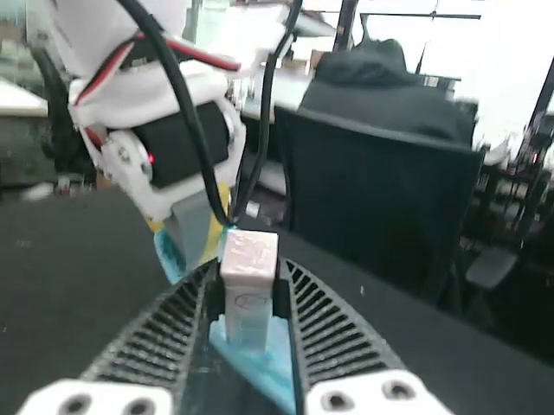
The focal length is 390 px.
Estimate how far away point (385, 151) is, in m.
0.675
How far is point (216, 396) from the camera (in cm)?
29.4
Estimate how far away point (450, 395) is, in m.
0.335
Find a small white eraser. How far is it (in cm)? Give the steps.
Location: (248, 252)
Edges: (225, 288), (272, 292)
Apparent size = √((272 - 225)² + (292 - 288)²) = 47 px
Real size ≈ 1.5 cm
Distance = focal length · real size / apparent size = 390 · 1.5 / 47 = 12.4 cm
